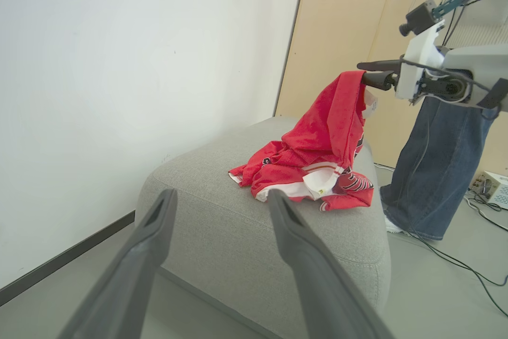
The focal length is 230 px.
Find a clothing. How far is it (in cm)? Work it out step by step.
Pixel: (421, 199)
Edges: (403, 147), (470, 181)
Apparent size = √((470 - 403)² + (181 - 147)²) = 75 px
Physical size ≈ 25.6 cm
Distance from the camera = focal length × physical size / apparent size = 230 × 25.6 / 75 = 78.5 cm
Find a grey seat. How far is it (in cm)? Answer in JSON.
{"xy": [224, 262], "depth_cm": 44.1}
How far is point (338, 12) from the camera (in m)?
1.552
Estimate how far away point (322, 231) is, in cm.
39.9
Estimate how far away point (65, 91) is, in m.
0.527
